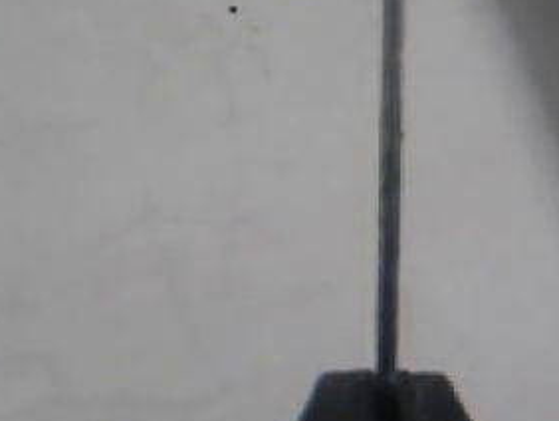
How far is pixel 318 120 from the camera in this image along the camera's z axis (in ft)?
0.669

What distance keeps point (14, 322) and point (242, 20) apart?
2.99 inches

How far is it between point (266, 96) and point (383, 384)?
10.3 centimetres

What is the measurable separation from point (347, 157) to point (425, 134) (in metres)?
0.017

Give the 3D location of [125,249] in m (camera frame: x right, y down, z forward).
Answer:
(-0.030, 0.008, 0.199)

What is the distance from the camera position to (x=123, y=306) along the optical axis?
0.645ft

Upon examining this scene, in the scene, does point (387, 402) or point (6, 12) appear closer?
point (387, 402)

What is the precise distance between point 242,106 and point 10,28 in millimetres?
49

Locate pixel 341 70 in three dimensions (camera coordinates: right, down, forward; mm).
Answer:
(13, -30, 206)

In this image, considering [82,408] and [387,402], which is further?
[82,408]

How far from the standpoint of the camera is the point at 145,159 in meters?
0.202

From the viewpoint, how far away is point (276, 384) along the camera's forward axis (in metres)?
0.194

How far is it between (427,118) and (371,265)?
3.4 centimetres

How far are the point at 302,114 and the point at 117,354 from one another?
0.061m

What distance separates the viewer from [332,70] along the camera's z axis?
206 millimetres

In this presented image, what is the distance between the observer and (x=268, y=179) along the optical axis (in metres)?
0.202

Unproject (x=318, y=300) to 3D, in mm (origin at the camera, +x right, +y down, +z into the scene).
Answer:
(8, 18, 197)

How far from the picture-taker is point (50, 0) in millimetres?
208

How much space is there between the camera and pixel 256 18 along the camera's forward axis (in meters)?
0.208

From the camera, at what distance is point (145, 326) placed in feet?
0.643

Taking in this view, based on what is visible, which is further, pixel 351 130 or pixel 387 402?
pixel 351 130
